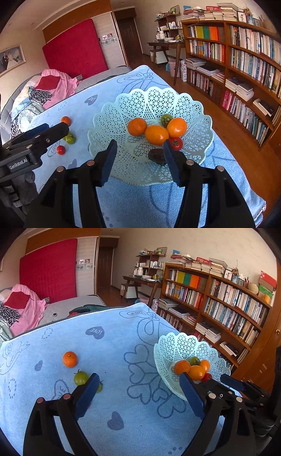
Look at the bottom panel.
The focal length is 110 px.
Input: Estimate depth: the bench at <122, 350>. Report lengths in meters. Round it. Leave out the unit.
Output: 0.29
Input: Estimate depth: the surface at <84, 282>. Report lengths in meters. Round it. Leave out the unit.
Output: 2.49
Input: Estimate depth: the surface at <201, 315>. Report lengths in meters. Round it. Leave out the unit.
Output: 1.21
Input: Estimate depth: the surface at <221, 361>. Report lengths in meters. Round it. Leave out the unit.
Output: 0.24
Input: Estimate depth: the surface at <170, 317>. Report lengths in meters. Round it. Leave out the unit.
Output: 1.74
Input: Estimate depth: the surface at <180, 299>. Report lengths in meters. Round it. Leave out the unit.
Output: 1.48
